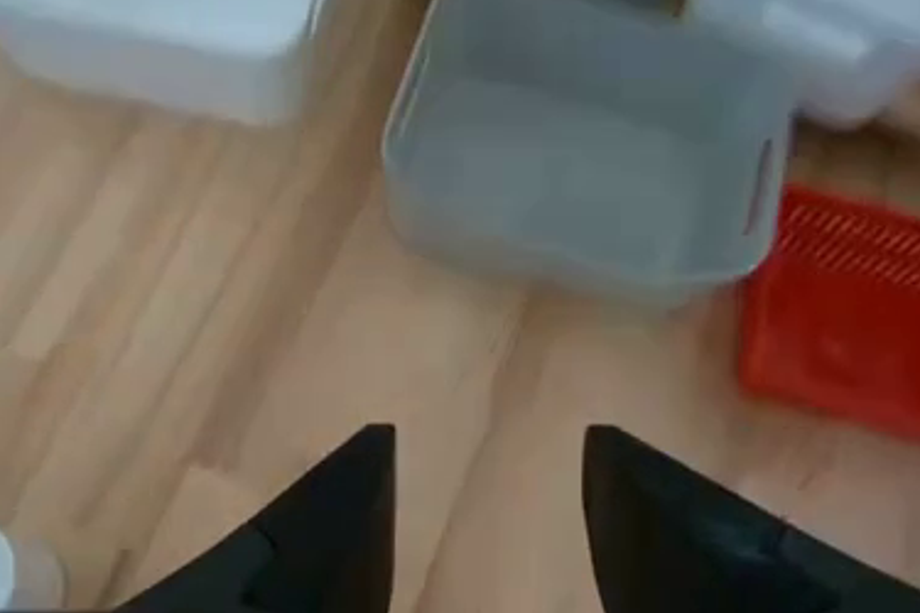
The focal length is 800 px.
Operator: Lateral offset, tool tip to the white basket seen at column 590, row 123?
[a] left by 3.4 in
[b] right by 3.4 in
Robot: b
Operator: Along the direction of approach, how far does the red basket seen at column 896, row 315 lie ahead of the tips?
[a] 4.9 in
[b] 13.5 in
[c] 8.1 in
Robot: b
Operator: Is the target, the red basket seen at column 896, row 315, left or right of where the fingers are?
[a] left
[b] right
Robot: b
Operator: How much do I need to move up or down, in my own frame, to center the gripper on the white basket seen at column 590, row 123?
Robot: Up by 0.3 in
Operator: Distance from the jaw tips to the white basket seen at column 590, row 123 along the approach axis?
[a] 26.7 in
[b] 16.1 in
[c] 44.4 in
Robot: b
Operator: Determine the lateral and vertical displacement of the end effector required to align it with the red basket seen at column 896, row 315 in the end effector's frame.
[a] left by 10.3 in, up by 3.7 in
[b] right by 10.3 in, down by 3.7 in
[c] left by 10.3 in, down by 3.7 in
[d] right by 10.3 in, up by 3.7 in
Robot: b
